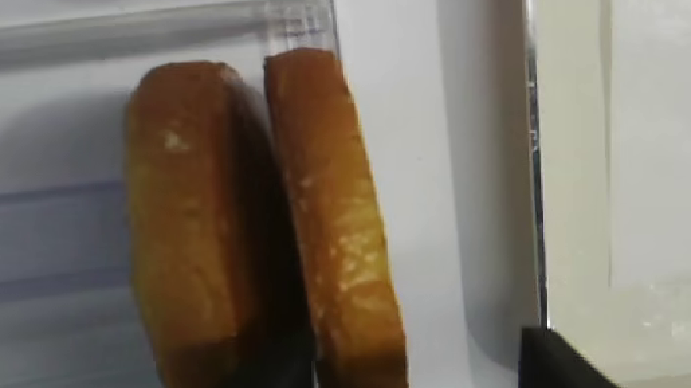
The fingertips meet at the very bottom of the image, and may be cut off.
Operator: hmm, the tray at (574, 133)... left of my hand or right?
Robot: Right.
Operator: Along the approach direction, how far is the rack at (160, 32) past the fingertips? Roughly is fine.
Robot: Around 0.10 m.
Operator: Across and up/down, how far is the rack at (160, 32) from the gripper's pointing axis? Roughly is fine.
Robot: 0.08 m to the left; 0.05 m up.
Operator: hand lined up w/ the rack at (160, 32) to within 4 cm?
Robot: Nope.
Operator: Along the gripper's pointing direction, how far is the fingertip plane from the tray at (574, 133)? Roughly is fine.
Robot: Around 0.11 m.
